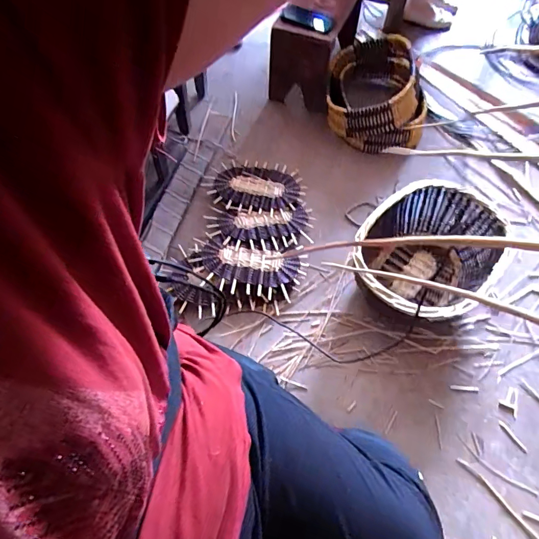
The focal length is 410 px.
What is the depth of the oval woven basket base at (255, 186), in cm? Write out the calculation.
Edge pixels: (209, 186), (303, 190)
Physical size ~ 28.3 cm
Size in the image = sqrt((303 - 209)**2 + (190 - 186)**2) = 94 px
Distance from the camera = focal length * physical size / size in the image = 410 * 28.3 / 94 = 123.4 cm
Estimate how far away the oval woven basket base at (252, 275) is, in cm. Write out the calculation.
Edge pixels: (186, 257), (299, 283)
Physical size ~ 30.4 cm
Size in the image = sqrt((299 - 186)**2 + (283 - 257)**2) = 116 px
Distance from the camera = focal length * physical size / size in the image = 410 * 30.4 / 116 = 107.4 cm
